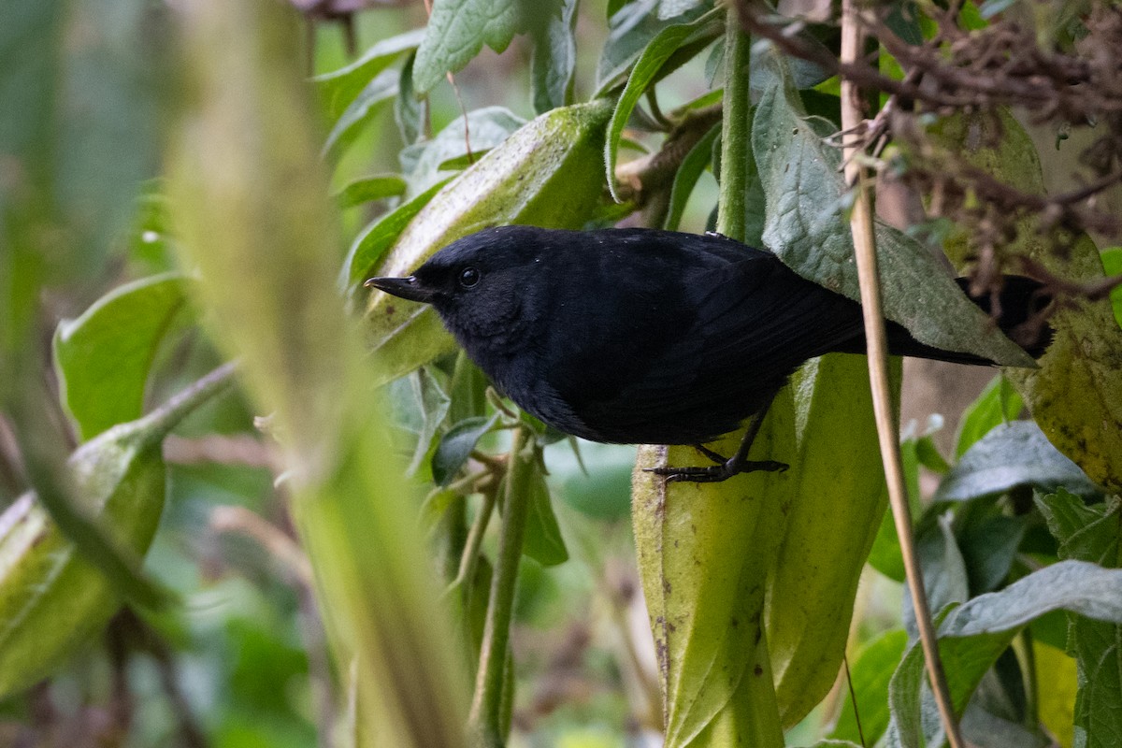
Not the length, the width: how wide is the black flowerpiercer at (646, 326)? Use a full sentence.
Measured across, the black flowerpiercer at (646, 326) comes to 4.7 centimeters.

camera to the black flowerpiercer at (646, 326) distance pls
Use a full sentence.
The distance from the camera to the black flowerpiercer at (646, 326) comes out to 33.4 centimeters.

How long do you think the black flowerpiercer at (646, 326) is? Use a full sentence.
The length of the black flowerpiercer at (646, 326) is about 13.2 centimeters.

